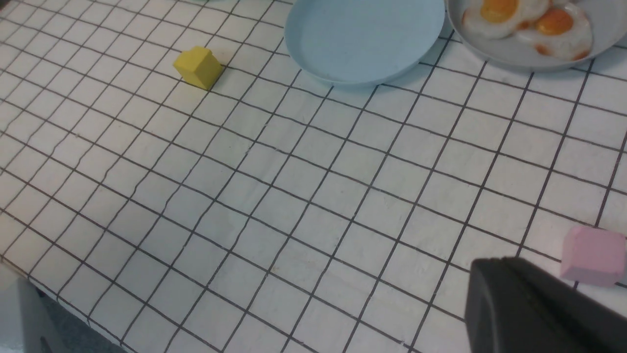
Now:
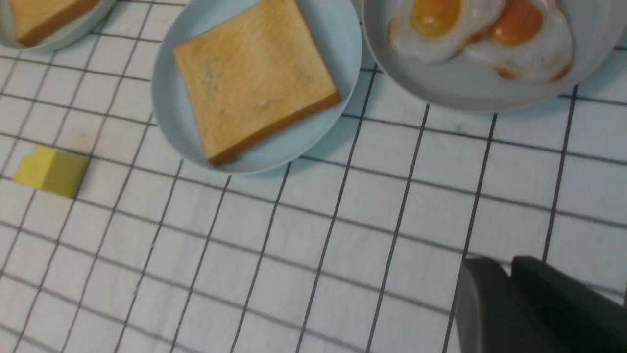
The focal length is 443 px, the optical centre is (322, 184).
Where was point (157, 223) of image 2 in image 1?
[271, 113]
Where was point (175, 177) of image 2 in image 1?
[289, 86]
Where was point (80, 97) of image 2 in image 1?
[223, 29]
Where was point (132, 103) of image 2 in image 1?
[264, 38]
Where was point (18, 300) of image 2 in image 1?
[153, 148]
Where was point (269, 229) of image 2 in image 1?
[355, 125]
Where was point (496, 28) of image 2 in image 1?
[540, 24]
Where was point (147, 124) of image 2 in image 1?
[273, 52]
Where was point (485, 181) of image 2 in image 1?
[518, 113]
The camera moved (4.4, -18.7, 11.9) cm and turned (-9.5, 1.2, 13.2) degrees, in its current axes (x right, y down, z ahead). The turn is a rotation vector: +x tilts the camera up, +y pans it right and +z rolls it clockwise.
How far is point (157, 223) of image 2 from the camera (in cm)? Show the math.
Match in image 1: (271, 113)
Lens distortion: small
With the camera's turn undone = (271, 113) rotated by (9.5, -1.2, -13.2) degrees = (235, 51)
Parallax in y = 51 - 223 = -172 px
Pixels from centre = 51 - 184 = -133 px
Depth = (focal length * move down - pixels from centre * move ahead) / parallax = (443 * (-18.7) - (-133) * 11.9) / (-172) = (-8284.1 - (-1582.7)) / (-172) = -6701.4 / (-172) = 39.0 cm
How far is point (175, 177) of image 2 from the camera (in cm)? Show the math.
Match in image 1: (289, 86)
Lens distortion: small
With the camera's turn undone = (289, 86) rotated by (9.5, -1.2, -13.2) degrees = (246, 18)
Parallax in y = 18 - 177 = -159 px
Pixels from centre = 18 - 184 = -166 px
Depth = (focal length * move down - pixels from centre * move ahead) / parallax = (443 * (-18.7) - (-166) * 11.9) / (-159) = (-8284.1 - (-1975.4)) / (-159) = -6308.7 / (-159) = 39.7 cm
